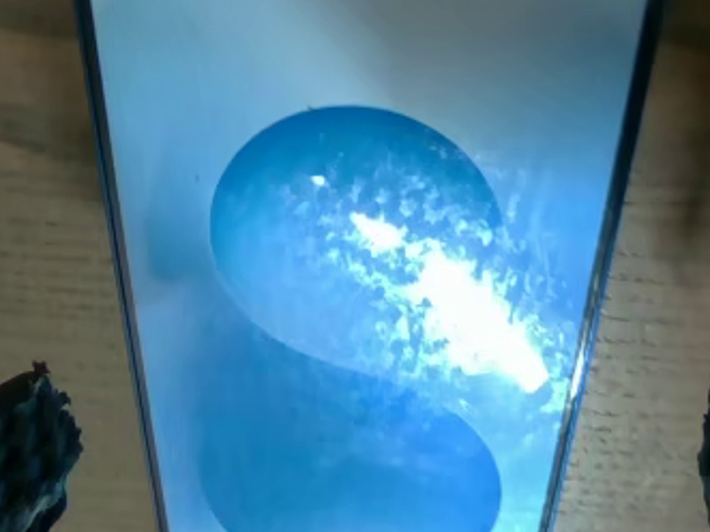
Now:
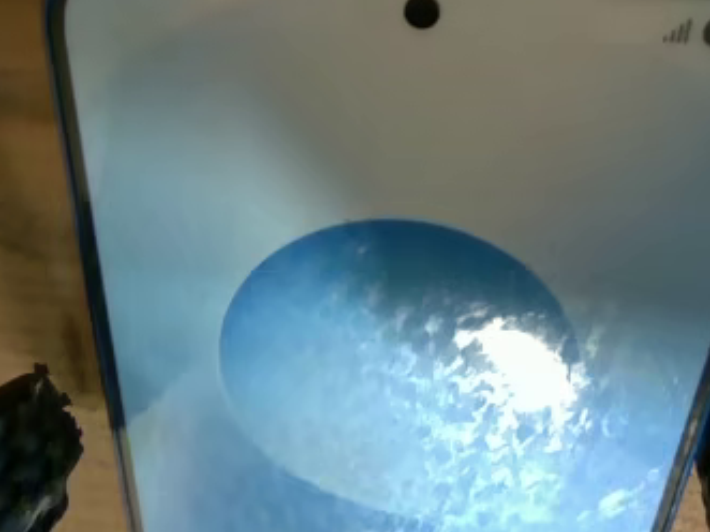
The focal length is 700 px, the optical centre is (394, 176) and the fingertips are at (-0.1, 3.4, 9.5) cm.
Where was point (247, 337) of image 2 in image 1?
[232, 214]
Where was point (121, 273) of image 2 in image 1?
[128, 161]
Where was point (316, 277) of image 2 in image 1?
[286, 158]
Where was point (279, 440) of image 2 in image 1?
[260, 305]
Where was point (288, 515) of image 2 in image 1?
[268, 374]
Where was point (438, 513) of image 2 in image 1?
[394, 369]
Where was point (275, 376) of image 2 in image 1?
[255, 249]
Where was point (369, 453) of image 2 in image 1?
[334, 315]
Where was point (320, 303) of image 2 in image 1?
[291, 181]
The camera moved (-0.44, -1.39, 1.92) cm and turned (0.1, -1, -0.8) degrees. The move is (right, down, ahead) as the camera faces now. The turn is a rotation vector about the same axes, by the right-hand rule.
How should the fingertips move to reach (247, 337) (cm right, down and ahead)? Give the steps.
Match in image 1: (232, 214)
Lens distortion: small
Without the rotation = (232, 214) rotated by (-0.1, 1, 0.8) degrees = (244, 213)
Shift in y = 213 − 337 = -124 px
Pixels from centre = 213 − 176 = 37 px
Depth = (focal length × move down − pixels from centre × move ahead) / shift = (700 × (-1.39) − 37 × 1.92) / (-124) = (-973 − 71.04) / (-124) = -1044.04 / (-124) = 8.4 cm
Right of the camera = (x − centre x) × depth / focal length = (247 − 394) × 8.4 / 700 = -1.8 cm
Down from the camera = (y − centre y) × depth / focal length = (337 − 176) × 8.4 / 700 = 1.9 cm
Offset = (right, down, depth) − fingertips = (-1.8, 1.9, 8.4) − (-0.1, 3.4, 9.5) = (-1.7, -1.5, -1.1) cm
Between the fingers? maybe
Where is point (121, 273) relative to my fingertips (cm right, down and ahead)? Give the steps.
Match in image 1: (128, 161)
Lens distortion: small
Without the rotation = (128, 161) rotated by (-0.1, 1, 0.8) degrees = (142, 159)
Shift in y = 159 − 273 = -114 px
Pixels from centre = 159 − 176 = -17 px
Depth = (focal length × move down − pixels from centre × move ahead) / shift = (700 × (-1.39) − (-17) × 1.92) / (-114) = (-973 − (-32.64)) / (-114) = -940.36 / (-114) = 8.2 cm
Right of the camera = (x − centre x) × depth / focal length = (121 − 394) × 8.2 / 700 = -3.2 cm
Down from the camera = (y − centre y) × depth / focal length = (273 − 176) × 8.2 / 700 = 1.1 cm
Offset = (right, down, depth) − fingertips = (-3.2, 1.1, 8.2) − (-0.1, 3.4, 9.5) = (-3.1, -2.3, -1.3) cm
Between the fingers? no
